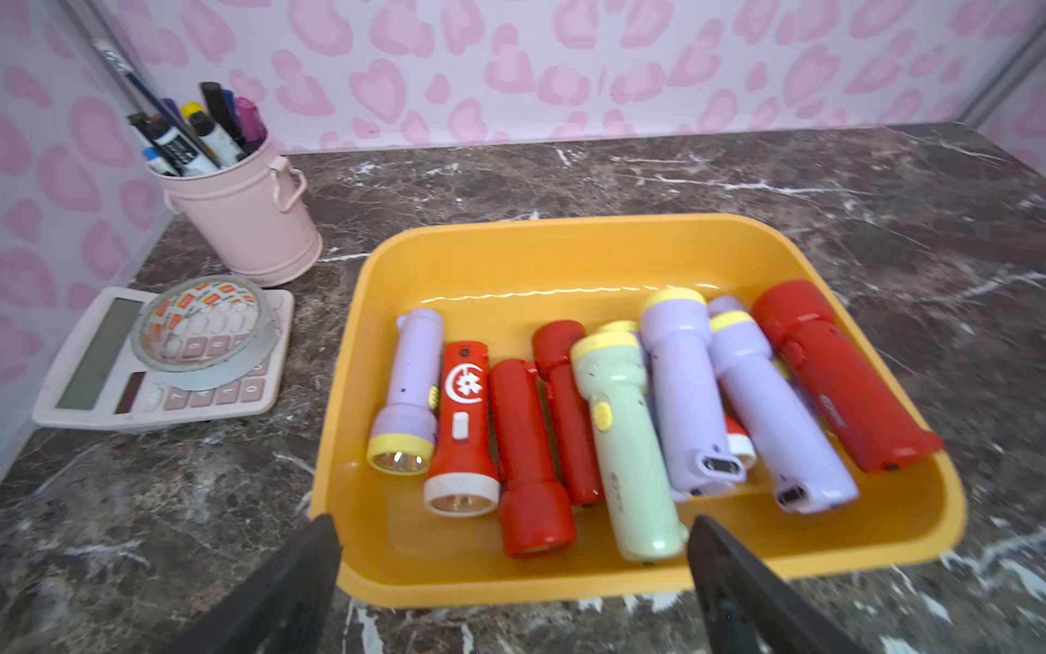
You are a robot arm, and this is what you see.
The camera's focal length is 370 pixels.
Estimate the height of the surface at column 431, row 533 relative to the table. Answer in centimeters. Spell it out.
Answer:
zero centimetres
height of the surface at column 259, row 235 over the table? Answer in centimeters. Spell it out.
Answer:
six centimetres
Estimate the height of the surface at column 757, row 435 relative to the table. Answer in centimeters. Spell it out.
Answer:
five centimetres
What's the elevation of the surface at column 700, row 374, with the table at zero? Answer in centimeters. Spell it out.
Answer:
eight centimetres
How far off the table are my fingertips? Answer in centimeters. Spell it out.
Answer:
seventeen centimetres
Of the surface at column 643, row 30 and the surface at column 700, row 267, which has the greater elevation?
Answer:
the surface at column 643, row 30
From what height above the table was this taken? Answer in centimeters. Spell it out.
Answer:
twenty-seven centimetres
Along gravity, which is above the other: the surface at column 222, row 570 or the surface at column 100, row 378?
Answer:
the surface at column 100, row 378
